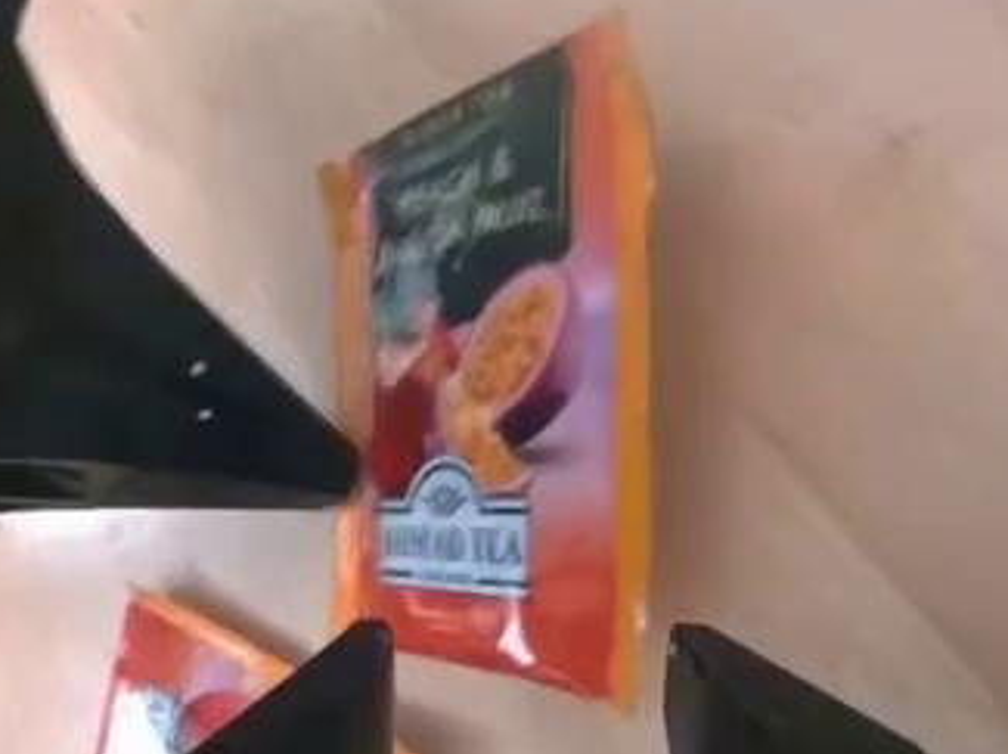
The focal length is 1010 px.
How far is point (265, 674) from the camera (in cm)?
16.7
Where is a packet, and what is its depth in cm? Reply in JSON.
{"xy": [485, 206], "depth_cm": 13.0}
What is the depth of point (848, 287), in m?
0.111
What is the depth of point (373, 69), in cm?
15.6
